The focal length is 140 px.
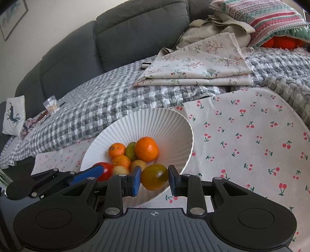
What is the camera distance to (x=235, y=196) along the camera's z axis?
6.2cm

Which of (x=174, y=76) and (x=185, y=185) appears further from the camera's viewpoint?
(x=174, y=76)

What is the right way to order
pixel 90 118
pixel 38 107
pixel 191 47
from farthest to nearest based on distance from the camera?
pixel 38 107, pixel 191 47, pixel 90 118

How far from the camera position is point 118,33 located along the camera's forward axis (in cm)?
66.3

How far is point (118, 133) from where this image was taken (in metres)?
0.308

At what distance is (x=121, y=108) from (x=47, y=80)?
0.957 metres

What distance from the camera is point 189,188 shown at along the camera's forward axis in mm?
78

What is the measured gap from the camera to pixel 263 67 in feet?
0.888

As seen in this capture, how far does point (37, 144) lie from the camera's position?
44.7cm

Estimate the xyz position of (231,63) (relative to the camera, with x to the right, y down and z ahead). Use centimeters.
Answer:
(19.6, -18.1, 30.2)

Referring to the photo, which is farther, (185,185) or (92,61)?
(92,61)

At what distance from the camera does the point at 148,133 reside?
0.288 metres

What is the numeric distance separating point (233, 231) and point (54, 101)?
0.763m

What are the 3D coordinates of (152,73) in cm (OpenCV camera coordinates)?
(-0.8, -15.9, 35.6)

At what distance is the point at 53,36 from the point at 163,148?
1362mm

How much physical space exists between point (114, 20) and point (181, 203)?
943 mm

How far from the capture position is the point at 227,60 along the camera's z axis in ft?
1.046
